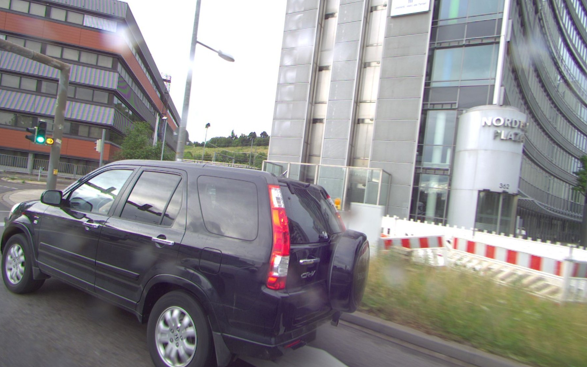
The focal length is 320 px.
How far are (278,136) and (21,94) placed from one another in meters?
32.0

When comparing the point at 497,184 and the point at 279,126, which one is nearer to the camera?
the point at 497,184

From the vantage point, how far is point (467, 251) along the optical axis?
705cm

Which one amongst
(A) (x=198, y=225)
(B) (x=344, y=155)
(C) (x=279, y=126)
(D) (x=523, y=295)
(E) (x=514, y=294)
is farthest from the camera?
(C) (x=279, y=126)

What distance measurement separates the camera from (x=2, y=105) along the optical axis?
34.6 meters

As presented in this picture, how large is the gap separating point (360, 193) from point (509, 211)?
785 centimetres

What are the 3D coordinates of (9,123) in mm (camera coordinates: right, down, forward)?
(-31018, -6328, 35184)

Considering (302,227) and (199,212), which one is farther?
(199,212)

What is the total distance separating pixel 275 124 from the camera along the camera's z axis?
72.1ft

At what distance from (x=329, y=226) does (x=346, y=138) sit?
57.8ft

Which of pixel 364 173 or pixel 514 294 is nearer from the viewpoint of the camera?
pixel 514 294

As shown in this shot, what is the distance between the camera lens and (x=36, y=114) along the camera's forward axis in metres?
35.4

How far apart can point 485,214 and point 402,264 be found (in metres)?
14.8

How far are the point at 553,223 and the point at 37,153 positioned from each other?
58.6m

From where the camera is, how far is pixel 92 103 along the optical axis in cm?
3683

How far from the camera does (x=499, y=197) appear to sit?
18.1 meters

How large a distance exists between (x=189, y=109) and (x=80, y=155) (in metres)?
35.0

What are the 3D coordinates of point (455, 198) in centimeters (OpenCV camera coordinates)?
(851, 78, 1717)

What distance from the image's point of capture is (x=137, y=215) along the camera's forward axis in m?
2.83

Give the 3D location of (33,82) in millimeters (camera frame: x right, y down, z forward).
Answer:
(-28788, -10692, 35885)

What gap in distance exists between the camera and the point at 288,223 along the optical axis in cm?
229

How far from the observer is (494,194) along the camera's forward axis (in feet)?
59.9

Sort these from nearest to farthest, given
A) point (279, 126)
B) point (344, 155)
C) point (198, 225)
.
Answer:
point (198, 225) → point (344, 155) → point (279, 126)
